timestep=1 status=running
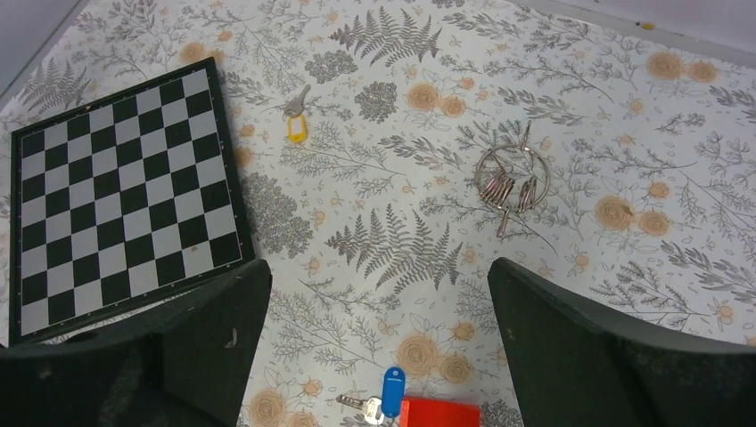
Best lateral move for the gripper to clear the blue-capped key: left.
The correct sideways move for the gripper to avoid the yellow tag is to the right.
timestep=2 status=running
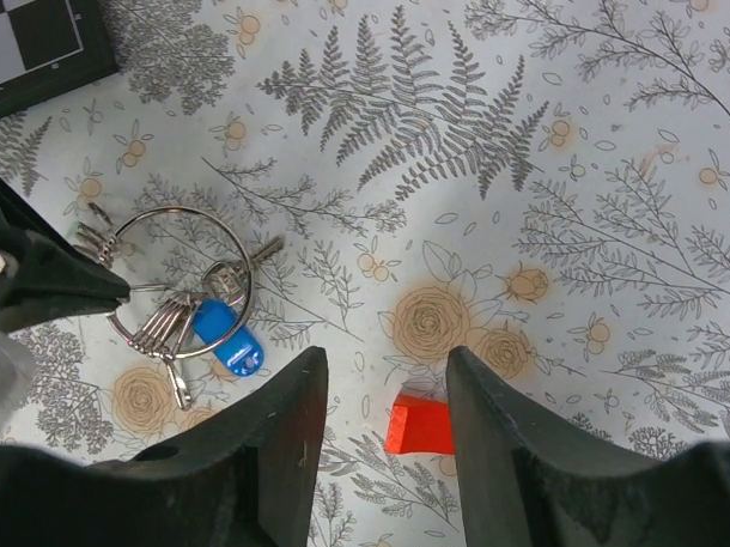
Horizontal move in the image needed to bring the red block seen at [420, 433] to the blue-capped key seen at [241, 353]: left.
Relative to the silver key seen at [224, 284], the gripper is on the right.
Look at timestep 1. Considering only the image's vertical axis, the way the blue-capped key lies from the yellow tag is down.
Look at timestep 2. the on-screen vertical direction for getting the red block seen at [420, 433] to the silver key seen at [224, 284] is up
